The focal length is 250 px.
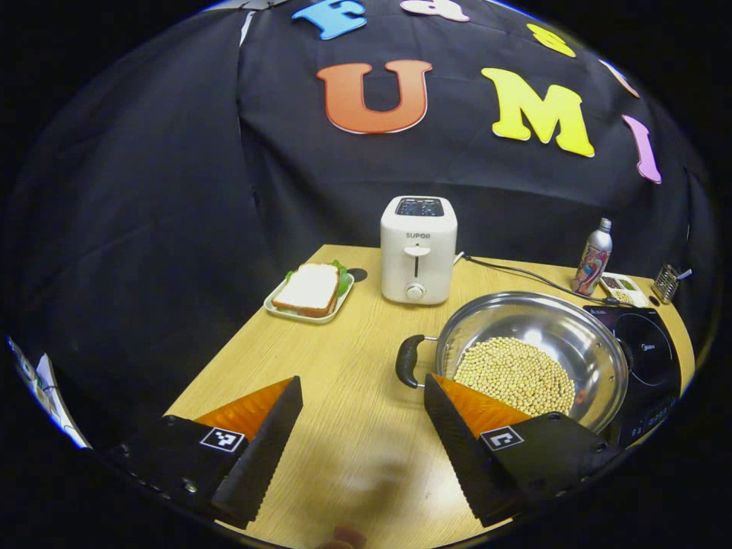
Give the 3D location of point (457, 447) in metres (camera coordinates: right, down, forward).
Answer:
(0.040, 0.085, 0.075)

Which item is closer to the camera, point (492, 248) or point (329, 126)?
point (329, 126)

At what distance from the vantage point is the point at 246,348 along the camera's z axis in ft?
1.028

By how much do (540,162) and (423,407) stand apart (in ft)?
2.267

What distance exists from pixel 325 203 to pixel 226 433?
655mm

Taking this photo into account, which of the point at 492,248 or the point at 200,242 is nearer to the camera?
the point at 200,242

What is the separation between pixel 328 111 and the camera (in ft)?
1.653

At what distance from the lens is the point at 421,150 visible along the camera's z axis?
0.529m

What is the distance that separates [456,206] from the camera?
1.917 ft

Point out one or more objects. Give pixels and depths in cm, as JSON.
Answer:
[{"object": "table", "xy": [355, 351], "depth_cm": 31.1}]

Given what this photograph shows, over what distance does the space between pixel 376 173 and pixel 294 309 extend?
44.2cm

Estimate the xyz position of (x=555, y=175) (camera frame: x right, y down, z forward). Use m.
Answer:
(0.518, -0.312, 0.466)

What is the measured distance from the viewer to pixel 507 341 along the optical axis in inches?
11.00

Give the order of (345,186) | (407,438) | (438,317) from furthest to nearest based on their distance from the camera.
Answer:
(345,186), (438,317), (407,438)

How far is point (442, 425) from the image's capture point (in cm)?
10.0

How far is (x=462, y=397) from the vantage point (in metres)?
0.108

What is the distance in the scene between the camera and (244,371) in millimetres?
275

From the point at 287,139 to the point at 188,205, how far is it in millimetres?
330
